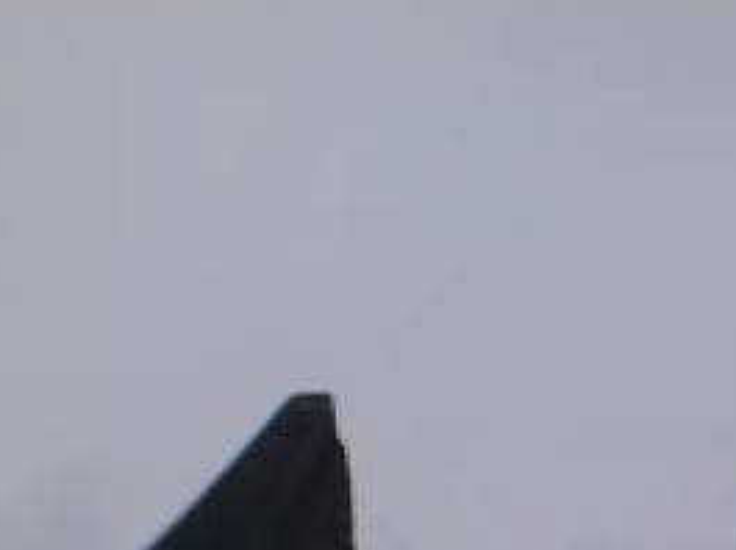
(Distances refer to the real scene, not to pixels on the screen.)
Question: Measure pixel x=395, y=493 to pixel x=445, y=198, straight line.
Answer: 8.9cm

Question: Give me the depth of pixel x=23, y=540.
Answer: 37.0cm

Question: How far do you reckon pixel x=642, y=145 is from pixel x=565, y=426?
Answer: 9.1cm

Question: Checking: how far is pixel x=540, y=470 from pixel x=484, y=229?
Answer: 7.5cm

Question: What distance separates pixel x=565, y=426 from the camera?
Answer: 35.7cm

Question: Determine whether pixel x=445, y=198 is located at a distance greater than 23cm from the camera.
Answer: Yes

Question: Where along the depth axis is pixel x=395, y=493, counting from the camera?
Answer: 35.7cm

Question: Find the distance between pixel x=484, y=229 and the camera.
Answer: 39.2cm

